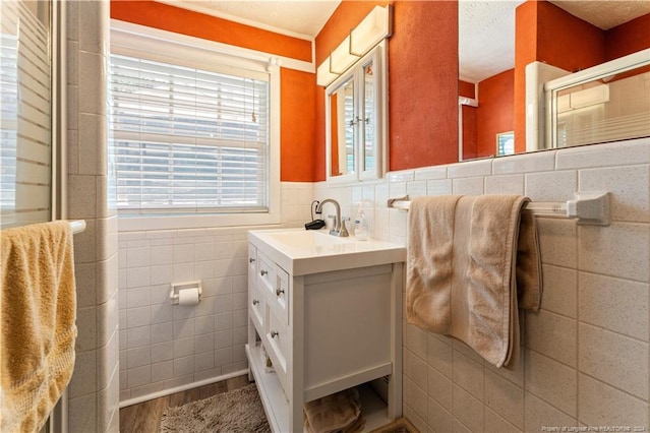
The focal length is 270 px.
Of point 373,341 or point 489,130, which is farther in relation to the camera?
point 373,341

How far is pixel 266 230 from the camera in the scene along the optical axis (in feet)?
6.29

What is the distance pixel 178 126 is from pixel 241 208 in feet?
2.19

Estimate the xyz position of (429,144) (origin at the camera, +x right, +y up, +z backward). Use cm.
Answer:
(45, 30, -115)

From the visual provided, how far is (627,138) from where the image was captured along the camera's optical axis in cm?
60

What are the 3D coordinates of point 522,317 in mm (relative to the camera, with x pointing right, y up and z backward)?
(582, -299, -795)

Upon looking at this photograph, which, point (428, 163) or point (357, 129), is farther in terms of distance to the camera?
point (357, 129)

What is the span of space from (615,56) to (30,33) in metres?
1.34

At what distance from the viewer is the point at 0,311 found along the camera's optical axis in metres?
0.43

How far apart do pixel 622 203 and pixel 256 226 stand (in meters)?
1.77

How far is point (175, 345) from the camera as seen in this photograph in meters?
1.72

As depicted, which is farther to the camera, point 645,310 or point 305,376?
point 305,376

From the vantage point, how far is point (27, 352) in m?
0.45

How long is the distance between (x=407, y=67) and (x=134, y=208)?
5.68 ft

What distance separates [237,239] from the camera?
6.16ft

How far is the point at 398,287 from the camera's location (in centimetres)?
118

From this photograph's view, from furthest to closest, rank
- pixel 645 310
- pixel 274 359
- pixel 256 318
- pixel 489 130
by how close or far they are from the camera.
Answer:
pixel 256 318 → pixel 274 359 → pixel 489 130 → pixel 645 310

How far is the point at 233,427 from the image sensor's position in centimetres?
138

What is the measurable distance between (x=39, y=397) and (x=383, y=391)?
1.29m

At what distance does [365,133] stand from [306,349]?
1127 millimetres

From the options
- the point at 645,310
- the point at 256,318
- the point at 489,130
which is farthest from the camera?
the point at 256,318

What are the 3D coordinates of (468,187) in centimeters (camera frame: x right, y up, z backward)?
(50, 10, -94)

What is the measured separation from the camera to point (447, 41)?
41.7 inches
